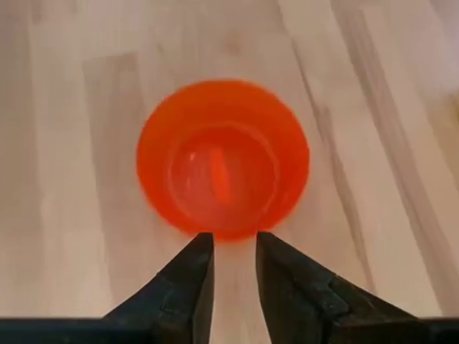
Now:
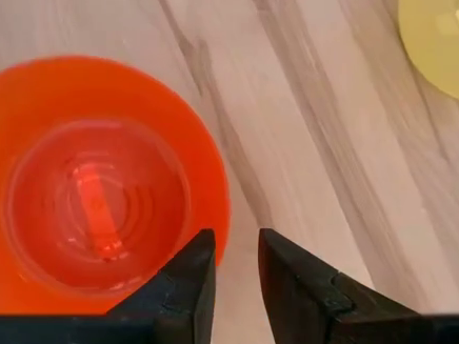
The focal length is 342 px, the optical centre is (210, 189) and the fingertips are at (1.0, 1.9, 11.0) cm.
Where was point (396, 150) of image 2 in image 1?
[458, 203]
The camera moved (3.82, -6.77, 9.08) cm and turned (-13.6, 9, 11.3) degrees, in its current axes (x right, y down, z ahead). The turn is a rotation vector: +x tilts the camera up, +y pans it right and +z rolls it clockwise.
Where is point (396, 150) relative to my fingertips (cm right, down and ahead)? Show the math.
Match in image 1: (458, 203)
Lens distortion: small
With the camera's turn undone = (458, 203) rotated by (13.6, -9, -11.3) degrees = (381, 82)
Parallax in y = 82 − 150 = -68 px
Pixels from centre = 82 − 189 = -107 px
Depth = (focal length × move down − pixels from centre × move ahead) ÷ parallax = (342 × (-6.77) − (-107) × 9.08) ÷ (-68) = (-2315.34 − (-971.56)) ÷ (-68) = -1343.78 ÷ (-68) = 19.8 cm
Right of the camera = (x − centre x) × depth ÷ focal length = (396 − 210) × 19.8 ÷ 342 = 10.8 cm
Down from the camera = (y − centre y) × depth ÷ focal length = (150 − 189) × 19.8 ÷ 342 = -2.3 cm
From the fingertips = (right, down, depth) − fingertips = (10.8, -2.3, 19.8) − (1.0, 1.9, 11.0) = (9.8, -4.2, 8.8) cm
Between the fingers? no
